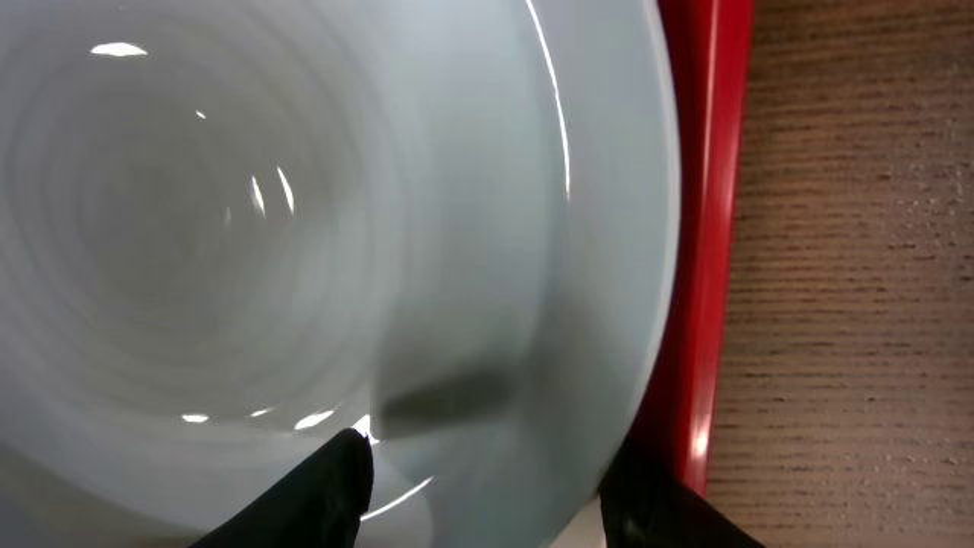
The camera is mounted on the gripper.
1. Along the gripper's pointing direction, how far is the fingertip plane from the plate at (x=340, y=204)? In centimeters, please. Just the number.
1.8
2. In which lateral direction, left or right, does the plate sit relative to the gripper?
left
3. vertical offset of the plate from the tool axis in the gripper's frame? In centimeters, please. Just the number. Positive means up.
4.4
